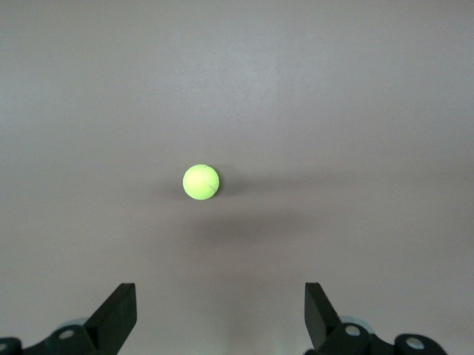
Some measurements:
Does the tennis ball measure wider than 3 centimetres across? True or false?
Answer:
true
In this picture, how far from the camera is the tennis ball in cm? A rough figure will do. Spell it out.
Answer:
fifty centimetres
